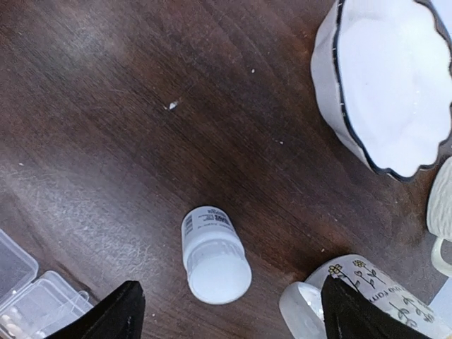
Someone told to hand over the left one of the small white bottle at (217, 266) and the flowered mug, as seen in this photo, gives the small white bottle at (217, 266). Was that wrong? Answer in JSON. -> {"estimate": "no"}
To grab the flowered mug, should the gripper head right or left in the camera's view? Answer in JSON. -> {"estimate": "right"}
If the two objects were actually the same size, which would look bigger in the image, the flowered mug or the small white bottle at (217, 266)? Answer in JSON. -> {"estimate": "the small white bottle"}
